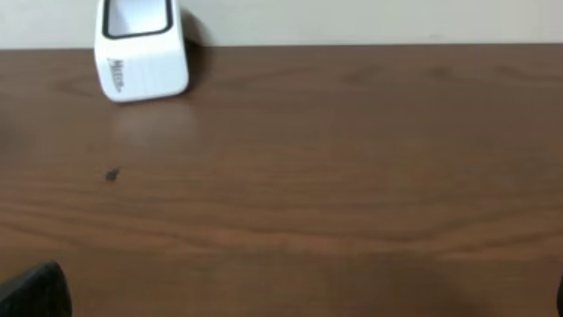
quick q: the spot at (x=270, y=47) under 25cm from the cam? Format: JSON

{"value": false}

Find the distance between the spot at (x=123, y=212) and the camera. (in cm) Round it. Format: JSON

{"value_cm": 37}

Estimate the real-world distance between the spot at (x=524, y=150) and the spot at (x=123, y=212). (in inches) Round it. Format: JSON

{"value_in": 13}

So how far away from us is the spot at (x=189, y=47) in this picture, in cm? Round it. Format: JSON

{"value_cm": 61}

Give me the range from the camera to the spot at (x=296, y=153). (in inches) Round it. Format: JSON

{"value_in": 16}

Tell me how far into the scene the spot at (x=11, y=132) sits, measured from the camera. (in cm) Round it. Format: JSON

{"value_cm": 47}

